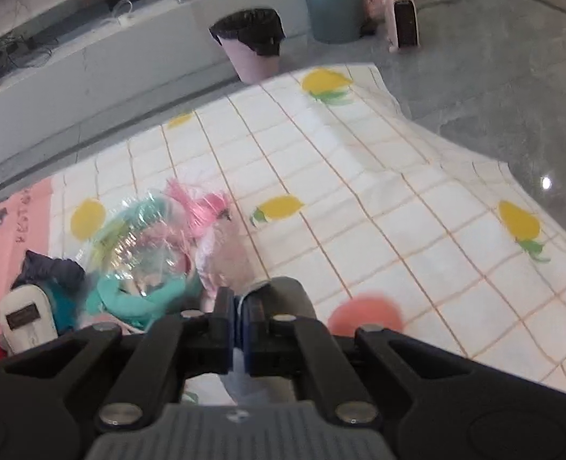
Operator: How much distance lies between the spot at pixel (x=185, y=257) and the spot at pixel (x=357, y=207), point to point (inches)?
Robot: 5.8
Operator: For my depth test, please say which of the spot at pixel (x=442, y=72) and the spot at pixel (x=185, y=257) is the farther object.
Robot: spot at pixel (x=442, y=72)
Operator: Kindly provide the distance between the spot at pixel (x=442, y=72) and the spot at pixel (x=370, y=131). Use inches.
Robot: 39.3
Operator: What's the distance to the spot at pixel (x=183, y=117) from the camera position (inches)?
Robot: 19.6
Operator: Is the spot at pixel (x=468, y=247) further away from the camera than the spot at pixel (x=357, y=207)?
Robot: No
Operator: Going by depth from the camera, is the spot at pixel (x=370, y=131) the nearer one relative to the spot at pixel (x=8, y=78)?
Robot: Yes
